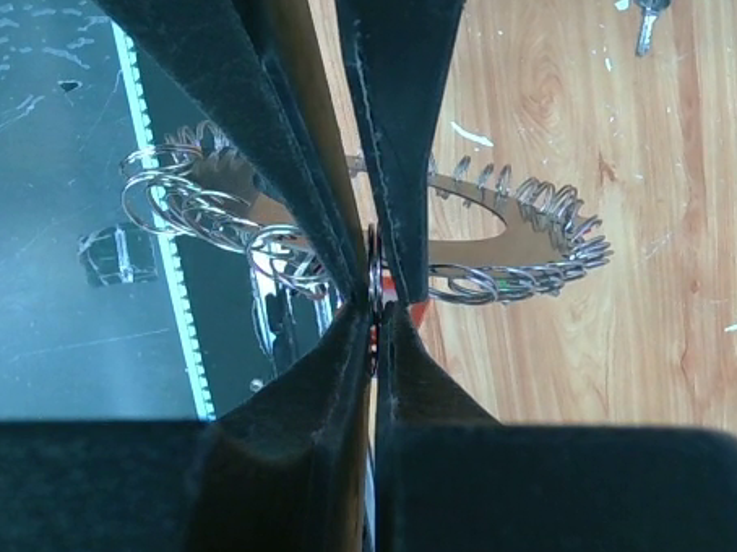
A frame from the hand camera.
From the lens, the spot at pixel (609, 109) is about 43.1cm away.
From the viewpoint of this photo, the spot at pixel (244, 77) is 8.4cm away.
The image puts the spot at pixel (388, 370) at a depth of 10.0cm.
